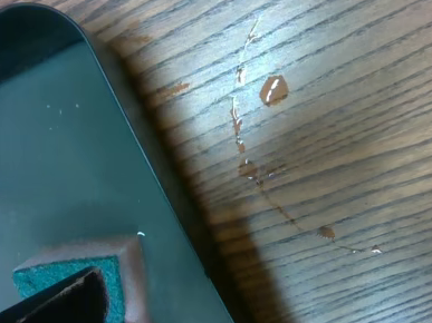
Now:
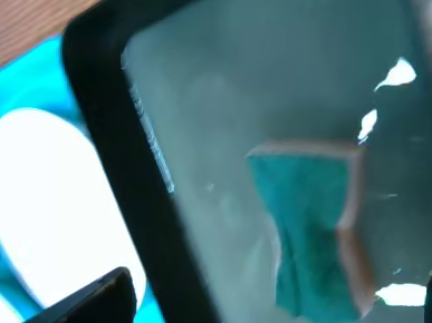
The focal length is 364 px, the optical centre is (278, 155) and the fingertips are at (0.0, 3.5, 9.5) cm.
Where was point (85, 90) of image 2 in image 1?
out of view
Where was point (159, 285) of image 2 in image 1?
out of view
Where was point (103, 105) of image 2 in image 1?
out of view
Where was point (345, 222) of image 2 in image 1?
[131, 315]
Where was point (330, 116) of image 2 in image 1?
[97, 214]
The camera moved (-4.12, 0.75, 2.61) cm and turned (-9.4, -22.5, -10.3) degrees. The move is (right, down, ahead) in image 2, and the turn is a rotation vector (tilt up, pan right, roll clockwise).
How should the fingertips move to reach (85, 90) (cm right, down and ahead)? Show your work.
In image 1: out of view, so can't triangulate
Depth by eye ~ 21.1 cm
Right of the camera = (x - centre x) * depth / focal length = (85 - 278) * 21.1 / 364 = -11.2 cm
Down from the camera = (y - centre y) * depth / focal length = (90 - 155) * 21.1 / 364 = -3.8 cm
Offset = (right, down, depth) - fingertips = (-11.2, -3.8, 21.1) - (0.0, 3.5, 9.5) = (-11.2, -7.3, 11.6) cm
Between the fingers? no
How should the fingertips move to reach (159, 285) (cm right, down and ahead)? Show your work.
In image 1: out of view, so can't triangulate
Depth by eye ~ 22.8 cm
Right of the camera = (x - centre x) * depth / focal length = (159 - 278) * 22.8 / 364 = -7.5 cm
Down from the camera = (y - centre y) * depth / focal length = (285 - 155) * 22.8 / 364 = 8.1 cm
Offset = (right, down, depth) - fingertips = (-7.5, 8.1, 22.8) - (0.0, 3.5, 9.5) = (-7.5, 4.6, 13.3) cm
Between the fingers? no
